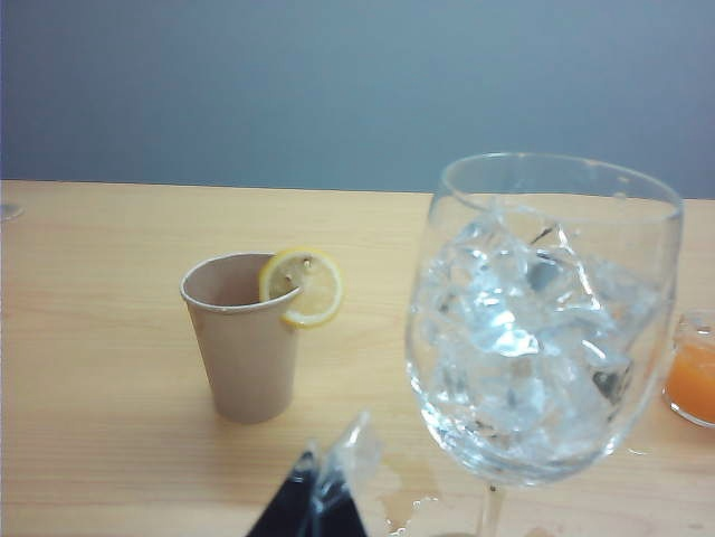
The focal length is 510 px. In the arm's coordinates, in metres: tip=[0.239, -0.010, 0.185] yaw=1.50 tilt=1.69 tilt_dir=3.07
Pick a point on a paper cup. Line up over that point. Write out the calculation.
Paper cup: at (247, 337)
Where the gripper would land: below the image
Gap right in the image ≈ -0.061 m
Gap up in the image ≈ 0.180 m
Image right, in the arm's axes = (cos(yaw), sin(yaw)) = (cos(1.50), sin(1.50)) = (0.071, 0.997)
Image up, in the arm's axes = (-sin(yaw), cos(yaw)) = (-0.997, 0.071)
Move = gap right × image right + gap up × image up = -0.061 × (0.071, 0.997) + 0.180 × (-0.997, 0.071) = (-0.184, -0.048) m
Target = tip + move = (0.239, -0.010) + (-0.184, -0.048) = (0.055, -0.058) m
Distance to move = √((-0.184)² + (-0.048)²) = 0.190 m
Lined up before moving (within 0.02 m)? 0.190 ≥ 0.02, so no
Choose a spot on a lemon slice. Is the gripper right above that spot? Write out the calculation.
Lemon slice: at (304, 285)
Where the gripper would land: below the image
Gap right in the image ≈ -0.029 m
Gap up in the image ≈ 0.201 m
Image right, in the arm's axes = (cos(yaw), sin(yaw)) = (cos(1.50), sin(1.50)) = (0.071, 0.997)
Image up, in the arm's axes = (-sin(yaw), cos(yaw)) = (-0.997, 0.071)
Move = gap right × image right + gap up × image up = -0.029 × (0.071, 0.997) + 0.201 × (-0.997, 0.071) = (-0.202, -0.015) m
Target = tip + move = (0.239, -0.010) + (-0.202, -0.015) = (0.037, -0.025) m
Distance to move = √((-0.202)² + (-0.015)²) = 0.203 m
Lined up (within 0.02 m)? 0.203 ≥ 0.02, so no
